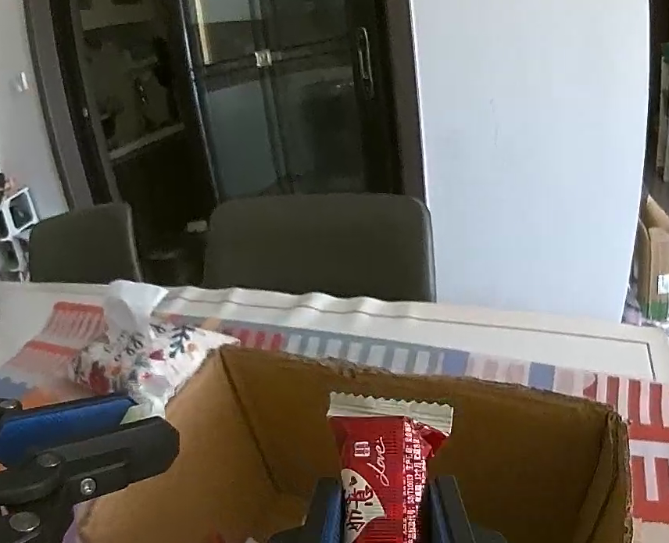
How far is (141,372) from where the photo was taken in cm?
45.8

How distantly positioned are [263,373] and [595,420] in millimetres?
188

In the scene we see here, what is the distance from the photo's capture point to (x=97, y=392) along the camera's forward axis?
494 millimetres

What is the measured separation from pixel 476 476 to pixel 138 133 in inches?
121.01

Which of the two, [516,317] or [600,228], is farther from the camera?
[600,228]

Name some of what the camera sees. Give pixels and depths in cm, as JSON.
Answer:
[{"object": "red snack packet", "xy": [384, 493], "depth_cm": 10.2}, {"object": "floral tissue pouch", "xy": [143, 355], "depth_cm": 47.8}, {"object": "open cardboard box", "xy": [604, 510], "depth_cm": 17.9}]

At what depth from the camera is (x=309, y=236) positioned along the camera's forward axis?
701 mm

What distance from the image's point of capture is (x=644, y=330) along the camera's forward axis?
0.48 metres

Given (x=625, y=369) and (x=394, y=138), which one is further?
(x=394, y=138)

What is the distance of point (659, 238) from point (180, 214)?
232.8 centimetres

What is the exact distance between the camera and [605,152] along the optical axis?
1.09m

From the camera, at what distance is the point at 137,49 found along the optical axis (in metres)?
2.77

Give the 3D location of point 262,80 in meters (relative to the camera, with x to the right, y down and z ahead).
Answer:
(-0.244, -0.633, 1.486)

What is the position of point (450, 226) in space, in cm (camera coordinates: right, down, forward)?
(32.9, -13.5, 135.6)

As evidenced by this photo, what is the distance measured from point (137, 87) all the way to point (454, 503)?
10.755ft

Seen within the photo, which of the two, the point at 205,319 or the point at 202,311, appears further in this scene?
the point at 202,311

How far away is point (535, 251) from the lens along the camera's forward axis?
4.224ft

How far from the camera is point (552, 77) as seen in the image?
105.8cm
